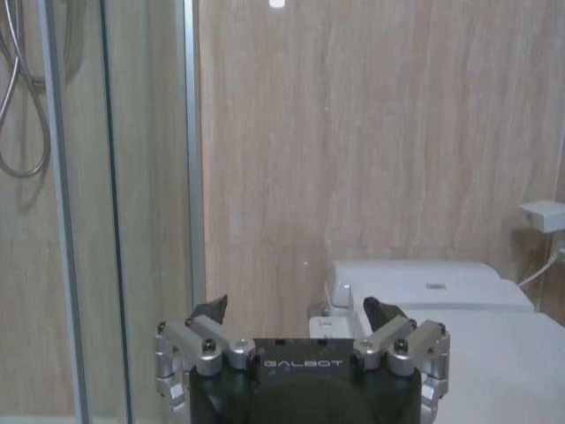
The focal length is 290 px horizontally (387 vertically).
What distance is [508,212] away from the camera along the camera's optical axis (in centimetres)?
87.3

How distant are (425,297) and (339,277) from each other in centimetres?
20.1

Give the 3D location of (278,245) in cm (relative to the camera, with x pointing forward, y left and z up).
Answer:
(87.9, 2.9, -6.1)

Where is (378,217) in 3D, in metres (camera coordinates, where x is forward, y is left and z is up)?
(0.871, -0.275, 0.002)

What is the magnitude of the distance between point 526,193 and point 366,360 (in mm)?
1012

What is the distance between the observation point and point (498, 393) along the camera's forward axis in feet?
1.540

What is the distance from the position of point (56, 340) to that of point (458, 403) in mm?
1078

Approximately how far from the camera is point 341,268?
2.483 ft

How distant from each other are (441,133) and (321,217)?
0.395m

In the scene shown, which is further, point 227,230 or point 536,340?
point 227,230

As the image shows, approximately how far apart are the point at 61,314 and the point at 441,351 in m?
1.072

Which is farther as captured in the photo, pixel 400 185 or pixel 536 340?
pixel 400 185

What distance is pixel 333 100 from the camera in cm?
81.8

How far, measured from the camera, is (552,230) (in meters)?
0.737

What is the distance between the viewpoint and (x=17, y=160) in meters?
0.826

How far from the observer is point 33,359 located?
0.886 meters

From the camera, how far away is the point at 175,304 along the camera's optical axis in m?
0.809

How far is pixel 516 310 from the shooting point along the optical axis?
0.596 metres

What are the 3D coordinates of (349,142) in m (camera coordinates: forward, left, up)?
(0.836, -0.179, 0.166)

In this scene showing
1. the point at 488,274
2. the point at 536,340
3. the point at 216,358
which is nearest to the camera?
the point at 216,358

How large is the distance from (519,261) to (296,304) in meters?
0.706

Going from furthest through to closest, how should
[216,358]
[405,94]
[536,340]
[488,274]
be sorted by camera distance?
[405,94] → [488,274] → [536,340] → [216,358]

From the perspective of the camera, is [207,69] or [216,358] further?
[207,69]
